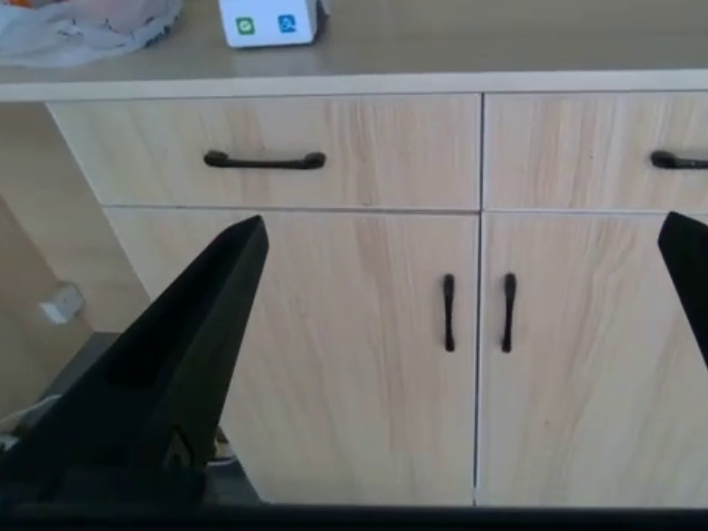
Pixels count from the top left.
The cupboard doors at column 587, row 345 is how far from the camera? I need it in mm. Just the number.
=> 633
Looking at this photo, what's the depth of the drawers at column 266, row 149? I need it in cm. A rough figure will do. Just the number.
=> 48
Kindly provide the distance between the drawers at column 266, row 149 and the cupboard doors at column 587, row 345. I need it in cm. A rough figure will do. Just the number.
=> 44
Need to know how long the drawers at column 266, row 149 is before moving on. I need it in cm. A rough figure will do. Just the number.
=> 40
